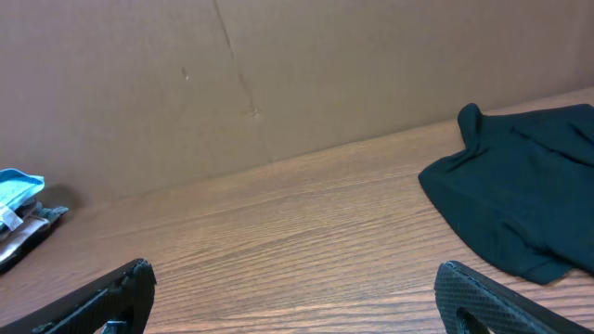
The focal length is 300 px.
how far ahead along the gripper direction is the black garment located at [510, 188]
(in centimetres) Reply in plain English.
Looking down the gripper's axis, the fingertips are behind the black garment located at [510, 188] by 24.3 centimetres.
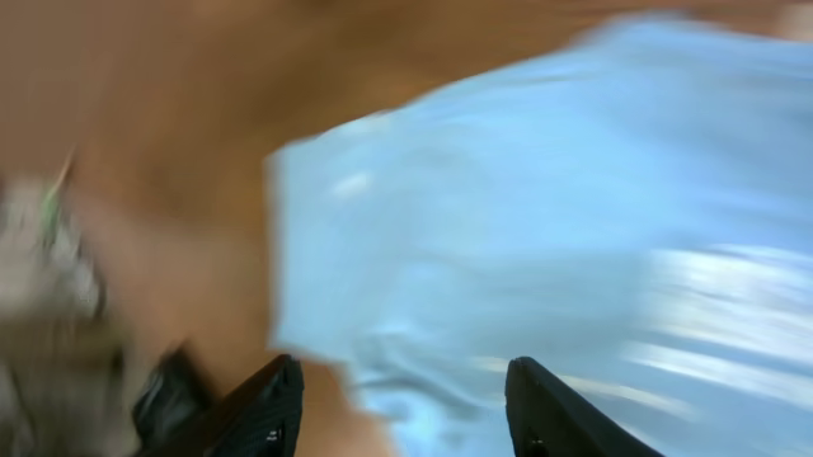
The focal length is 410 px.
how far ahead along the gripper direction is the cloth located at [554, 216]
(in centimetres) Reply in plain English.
Looking down the gripper's axis, the fingertips are behind the cloth located at [554, 216] by 18.4 centimetres.
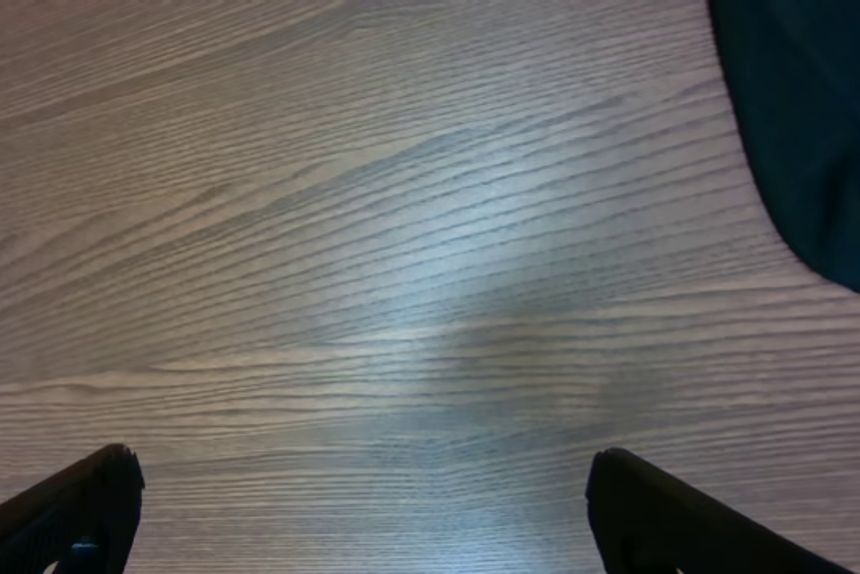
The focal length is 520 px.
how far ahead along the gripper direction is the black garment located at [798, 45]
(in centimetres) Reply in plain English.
Looking down the gripper's axis, the fingertips are behind the black garment located at [798, 45] by 23.4 centimetres.
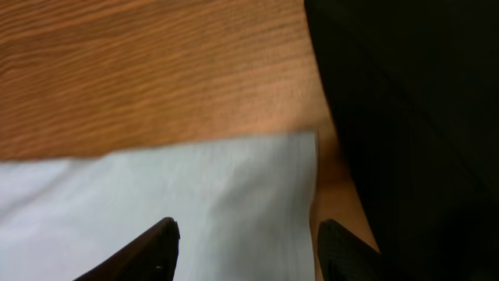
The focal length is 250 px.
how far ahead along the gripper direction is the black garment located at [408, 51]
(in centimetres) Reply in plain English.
Looking down the gripper's axis, the fingertips are behind the black garment located at [408, 51] by 5.7 centimetres.
